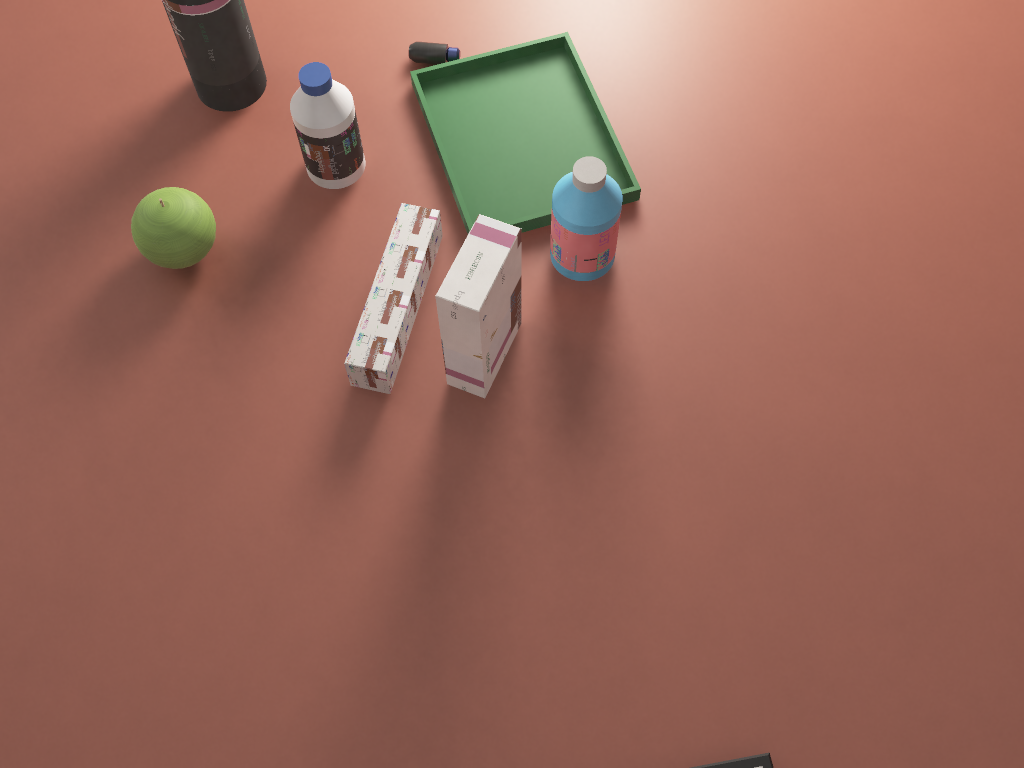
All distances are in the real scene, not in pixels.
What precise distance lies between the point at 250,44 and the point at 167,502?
0.478 meters

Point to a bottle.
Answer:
(585, 221)

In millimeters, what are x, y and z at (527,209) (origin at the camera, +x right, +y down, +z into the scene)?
(16, -176, 1132)

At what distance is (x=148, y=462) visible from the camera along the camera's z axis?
3.326ft

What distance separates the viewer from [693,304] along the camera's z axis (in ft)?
3.555

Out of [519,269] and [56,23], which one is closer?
[519,269]

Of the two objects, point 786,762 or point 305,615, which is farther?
point 305,615

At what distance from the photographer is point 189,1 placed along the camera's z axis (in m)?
1.057

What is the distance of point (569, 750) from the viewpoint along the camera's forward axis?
35.35 inches

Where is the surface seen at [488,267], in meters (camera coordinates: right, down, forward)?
(-0.019, -0.095, 0.917)

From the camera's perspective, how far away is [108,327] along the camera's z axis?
1.078 meters

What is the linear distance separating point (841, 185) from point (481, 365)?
440mm

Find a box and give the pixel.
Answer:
(394, 299)

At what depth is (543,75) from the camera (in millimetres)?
1211

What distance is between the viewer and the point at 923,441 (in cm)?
101.6

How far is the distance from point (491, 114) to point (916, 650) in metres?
0.671

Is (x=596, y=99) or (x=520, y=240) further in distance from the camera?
(x=596, y=99)

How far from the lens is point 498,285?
0.929 m

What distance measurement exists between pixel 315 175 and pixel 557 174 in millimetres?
246
